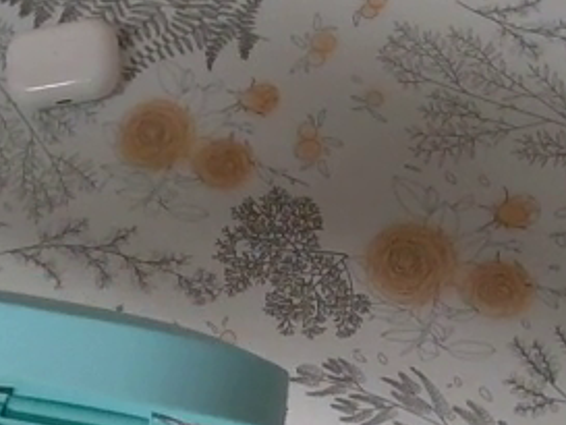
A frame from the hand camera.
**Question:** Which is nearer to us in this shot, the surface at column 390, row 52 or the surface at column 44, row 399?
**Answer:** The surface at column 44, row 399

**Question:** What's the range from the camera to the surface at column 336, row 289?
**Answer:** 0.377 meters

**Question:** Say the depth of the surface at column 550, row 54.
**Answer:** 0.409 meters

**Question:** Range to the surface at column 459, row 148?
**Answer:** 0.396 meters

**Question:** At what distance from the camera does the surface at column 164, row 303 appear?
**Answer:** 0.386 meters

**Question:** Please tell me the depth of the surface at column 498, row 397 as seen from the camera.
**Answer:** 0.347 meters

